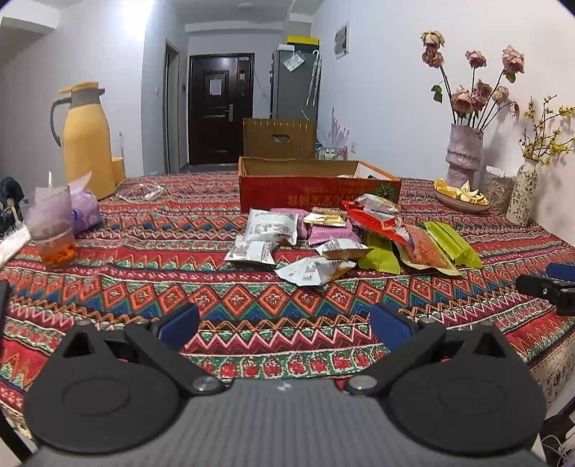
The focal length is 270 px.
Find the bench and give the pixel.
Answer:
(108, 287)

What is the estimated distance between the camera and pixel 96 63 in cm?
189.1

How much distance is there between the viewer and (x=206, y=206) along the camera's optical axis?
1.719ft

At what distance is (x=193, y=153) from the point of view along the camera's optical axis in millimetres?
4609

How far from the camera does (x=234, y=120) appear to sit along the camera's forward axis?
4495 mm

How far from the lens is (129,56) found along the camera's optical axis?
1.966 meters

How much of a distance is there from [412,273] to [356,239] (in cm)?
9.5

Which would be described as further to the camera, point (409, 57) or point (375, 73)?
point (375, 73)

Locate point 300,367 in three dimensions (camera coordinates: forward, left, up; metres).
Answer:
(0.195, -0.012, -0.101)

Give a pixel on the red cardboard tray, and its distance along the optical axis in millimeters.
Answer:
[316, 190], 496 millimeters

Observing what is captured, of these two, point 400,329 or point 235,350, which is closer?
point 400,329

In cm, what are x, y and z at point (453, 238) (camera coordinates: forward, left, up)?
(37.9, -27.6, 0.2)

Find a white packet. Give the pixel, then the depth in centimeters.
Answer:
(313,271), 30.0 centimeters

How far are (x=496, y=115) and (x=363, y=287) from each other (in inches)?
35.61

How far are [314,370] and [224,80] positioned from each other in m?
5.048

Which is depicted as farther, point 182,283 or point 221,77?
point 221,77

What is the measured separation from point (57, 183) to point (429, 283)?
11.783 feet

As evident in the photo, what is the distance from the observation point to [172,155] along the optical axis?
3800 mm

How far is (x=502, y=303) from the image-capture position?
25.7 centimetres

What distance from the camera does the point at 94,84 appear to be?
0.462 meters
